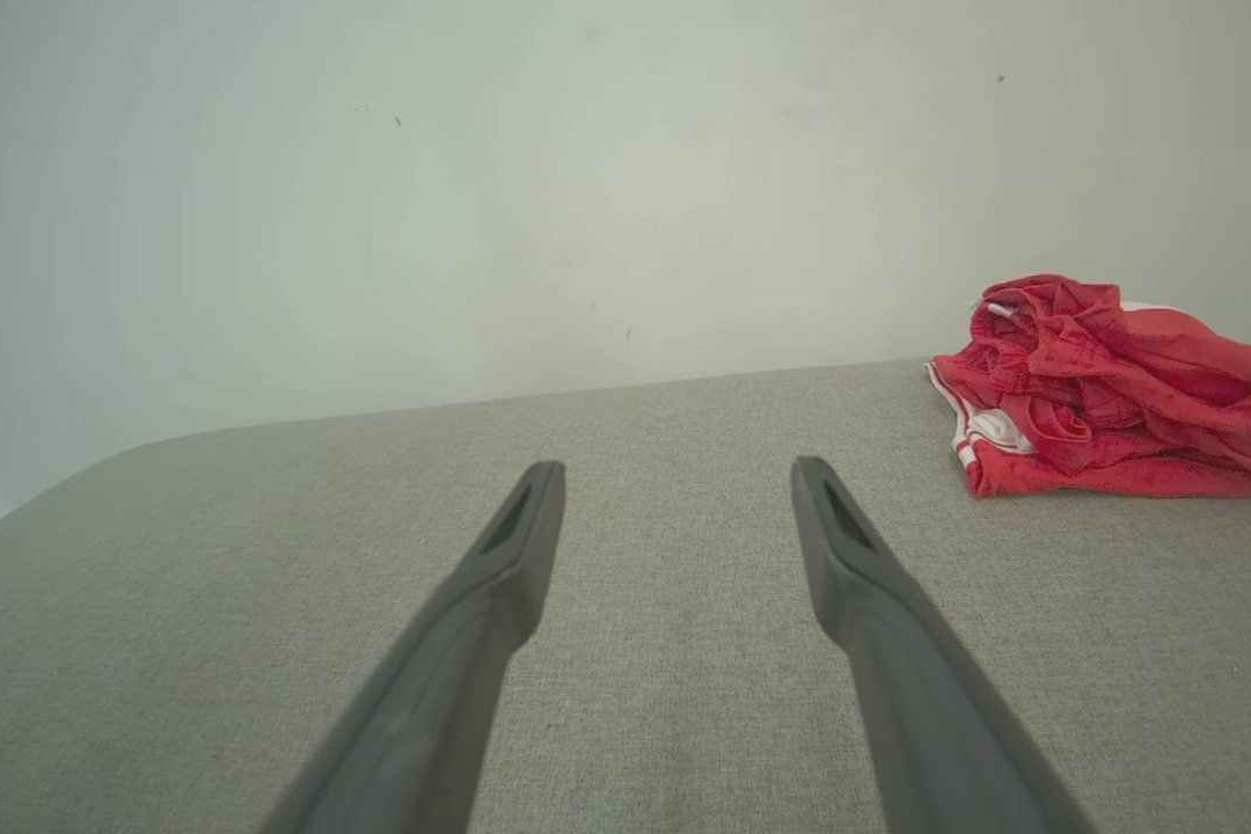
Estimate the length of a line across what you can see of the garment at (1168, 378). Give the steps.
Actual size: about 9.4 cm
Endpoints: (1163, 496), (1171, 309)
Size in pixels = sqrt((1171 - 1163)^2 + (496 - 309)^2) = 187 px
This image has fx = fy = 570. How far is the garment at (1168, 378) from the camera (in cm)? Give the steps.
Distance from the camera = focal length * actual size / size in pixels = 570 * 9.4 / 187 = 28.7 cm
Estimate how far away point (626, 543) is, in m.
0.298
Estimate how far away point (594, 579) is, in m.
0.279
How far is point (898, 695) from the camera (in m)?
0.068
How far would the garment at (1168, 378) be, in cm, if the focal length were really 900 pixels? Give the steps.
Distance from the camera = focal length * actual size / size in pixels = 900 * 9.4 / 187 = 45.2 cm
